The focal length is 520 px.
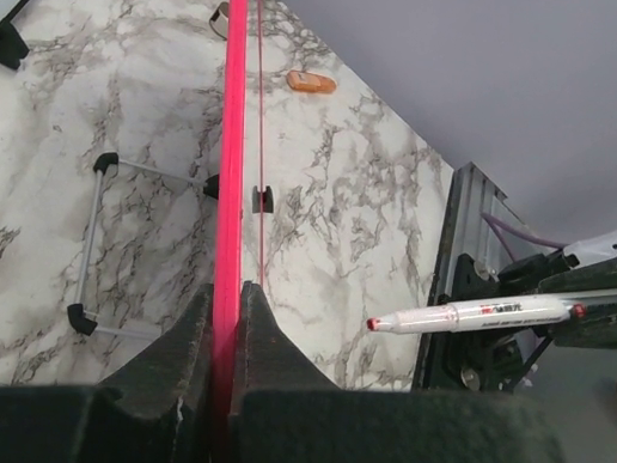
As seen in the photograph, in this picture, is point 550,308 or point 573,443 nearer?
point 550,308

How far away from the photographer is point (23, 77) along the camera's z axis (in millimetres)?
412

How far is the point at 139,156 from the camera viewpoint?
452 mm

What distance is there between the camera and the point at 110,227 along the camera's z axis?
15.77 inches

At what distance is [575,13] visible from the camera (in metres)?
0.70

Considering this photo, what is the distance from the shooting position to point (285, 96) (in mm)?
645

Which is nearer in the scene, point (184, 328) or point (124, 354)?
point (184, 328)

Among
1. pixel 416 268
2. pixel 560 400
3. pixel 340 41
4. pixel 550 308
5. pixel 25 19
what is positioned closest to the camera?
pixel 550 308

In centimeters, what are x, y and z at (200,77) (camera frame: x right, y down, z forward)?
(-11.9, -16.9, 55.7)

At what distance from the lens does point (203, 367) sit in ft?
0.29

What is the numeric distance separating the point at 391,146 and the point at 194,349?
2.283 ft

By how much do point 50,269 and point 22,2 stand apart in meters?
0.24

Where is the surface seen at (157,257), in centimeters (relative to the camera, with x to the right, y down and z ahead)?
(-12.5, 2.2, 41.5)

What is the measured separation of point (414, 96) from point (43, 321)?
2.178 ft

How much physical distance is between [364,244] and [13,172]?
37.6cm

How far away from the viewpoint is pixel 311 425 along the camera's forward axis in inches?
1.29

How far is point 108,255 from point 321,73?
0.45 meters

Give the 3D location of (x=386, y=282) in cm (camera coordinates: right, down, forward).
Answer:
(8.7, 5.8, 59.9)

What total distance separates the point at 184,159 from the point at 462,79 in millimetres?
490

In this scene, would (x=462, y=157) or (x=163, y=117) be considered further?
(x=462, y=157)

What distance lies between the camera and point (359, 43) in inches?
31.64

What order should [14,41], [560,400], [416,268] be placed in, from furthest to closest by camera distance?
[560,400] > [416,268] > [14,41]

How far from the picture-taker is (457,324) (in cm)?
18.0
